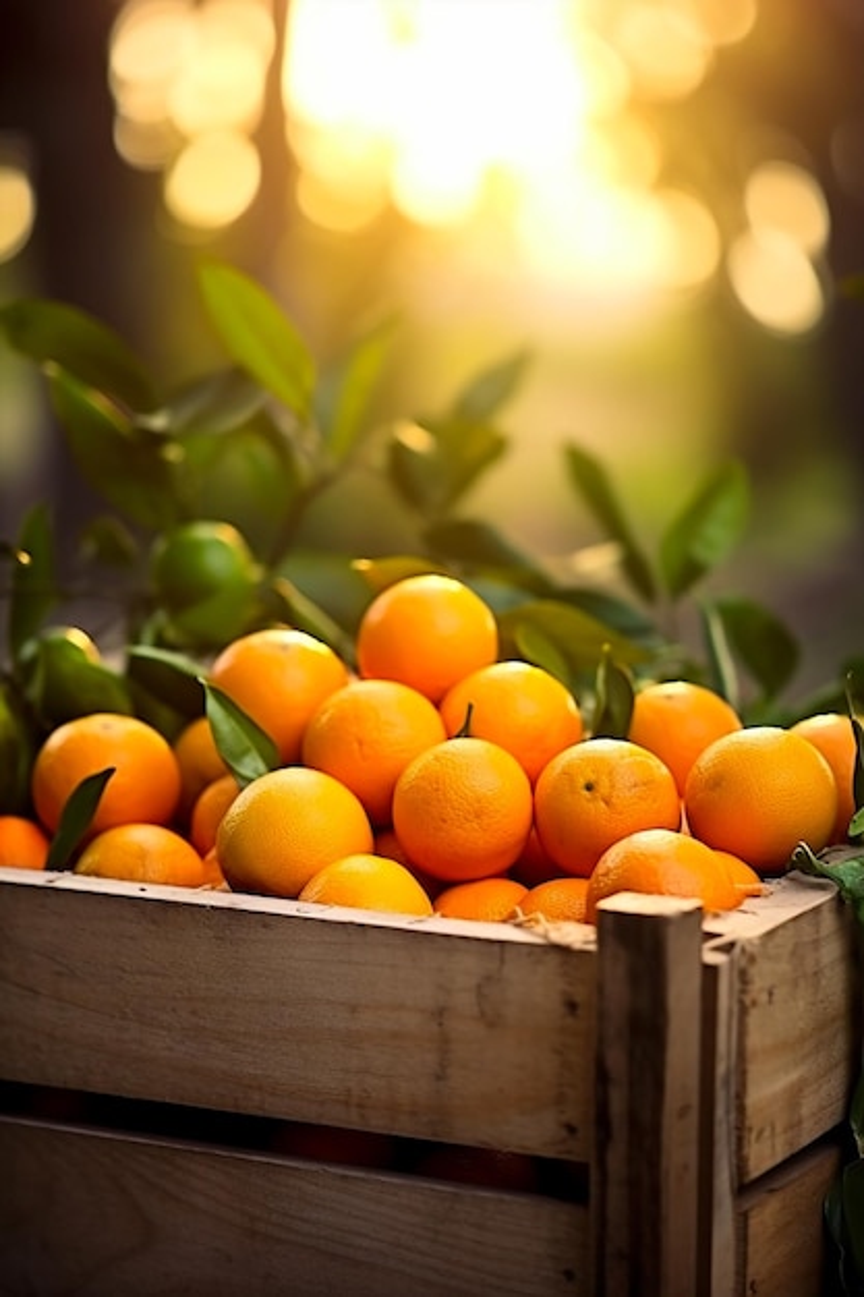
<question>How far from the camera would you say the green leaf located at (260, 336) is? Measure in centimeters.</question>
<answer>151.8</answer>
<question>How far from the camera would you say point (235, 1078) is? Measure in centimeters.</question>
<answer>120.9</answer>
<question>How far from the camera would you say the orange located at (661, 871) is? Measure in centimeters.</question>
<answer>116.1</answer>
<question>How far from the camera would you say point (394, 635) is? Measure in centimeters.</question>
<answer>133.7</answer>
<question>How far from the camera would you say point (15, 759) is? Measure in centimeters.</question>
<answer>139.0</answer>
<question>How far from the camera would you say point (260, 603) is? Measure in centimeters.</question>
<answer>151.3</answer>
